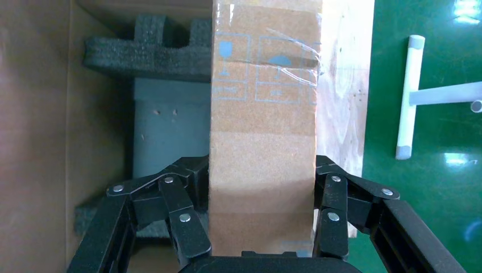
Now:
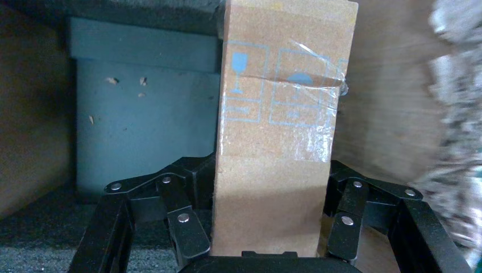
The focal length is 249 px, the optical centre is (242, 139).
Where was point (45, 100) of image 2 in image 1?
[116, 126]
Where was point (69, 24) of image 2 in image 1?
[134, 81]
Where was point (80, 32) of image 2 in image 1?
[139, 85]
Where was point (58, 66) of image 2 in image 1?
[124, 104]
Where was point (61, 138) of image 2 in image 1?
[123, 149]
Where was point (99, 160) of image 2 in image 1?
[146, 163]
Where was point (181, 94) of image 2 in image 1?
[199, 120]
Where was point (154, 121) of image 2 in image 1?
[182, 137]
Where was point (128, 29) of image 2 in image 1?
[167, 82]
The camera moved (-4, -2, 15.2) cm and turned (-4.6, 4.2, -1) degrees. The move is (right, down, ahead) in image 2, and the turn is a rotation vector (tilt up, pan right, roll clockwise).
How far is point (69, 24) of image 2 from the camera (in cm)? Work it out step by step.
Same point in image 1: (134, 81)
Lens distortion: small
Without the rotation = (134, 81) rotated by (4.6, -4.2, 1) degrees = (110, 55)
Disparity in x = 110 − 69 = 41 px
Pixels from centre = 110 − 242 = -132 px
Depth = (focal length × move right − pixels from centre × move ahead) ÷ disparity = (249 × (-4) − (-132) × 15.2) ÷ 41 = (-996 − (-2006.4)) ÷ 41 = 1010.4 ÷ 41 = 24.6 cm
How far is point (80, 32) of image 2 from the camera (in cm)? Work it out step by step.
Same point in image 1: (139, 85)
Lens distortion: small
Without the rotation = (139, 85) rotated by (4.6, -4.2, 1) degrees = (116, 59)
Disparity in x = 116 − 80 = 36 px
Pixels from centre = 116 − 242 = -126 px
Depth = (focal length × move right − pixels from centre × move ahead) ÷ disparity = (249 × (-4) − (-126) × 15.2) ÷ 36 = (-996 − (-1915.2)) ÷ 36 = 919.2 ÷ 36 = 25.5 cm
